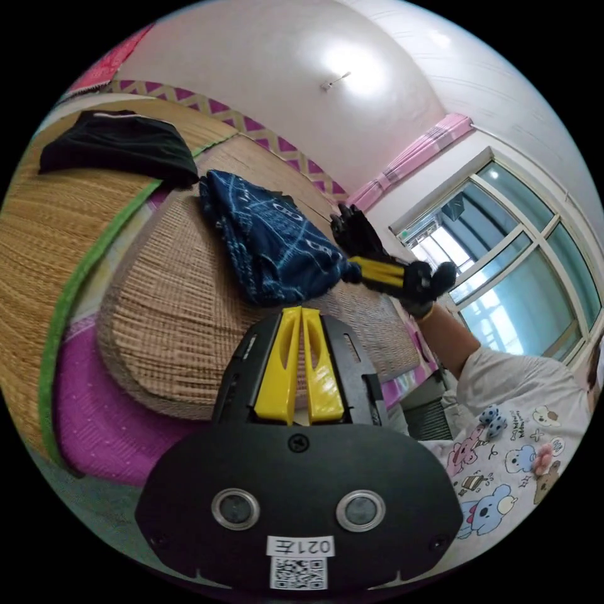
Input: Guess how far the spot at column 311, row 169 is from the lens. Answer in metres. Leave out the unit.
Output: 1.366
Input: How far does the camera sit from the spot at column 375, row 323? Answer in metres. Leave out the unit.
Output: 0.446
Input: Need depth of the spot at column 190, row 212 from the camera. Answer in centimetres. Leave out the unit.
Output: 19.9
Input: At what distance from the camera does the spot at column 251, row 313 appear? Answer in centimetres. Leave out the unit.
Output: 18.8
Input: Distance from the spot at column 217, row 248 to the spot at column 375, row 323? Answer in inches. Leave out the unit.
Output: 15.8
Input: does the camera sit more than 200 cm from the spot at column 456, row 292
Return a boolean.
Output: false
